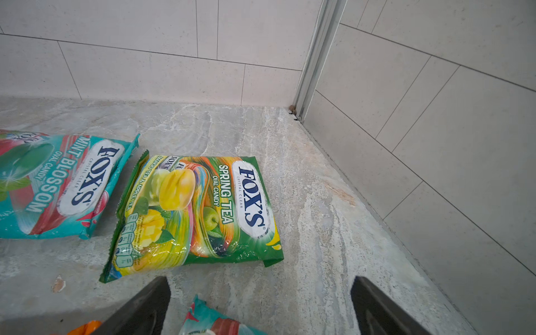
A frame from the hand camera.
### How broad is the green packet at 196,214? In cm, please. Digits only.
14.1

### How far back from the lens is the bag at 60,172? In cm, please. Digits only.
18.4

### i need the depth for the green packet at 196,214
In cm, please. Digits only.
17.3

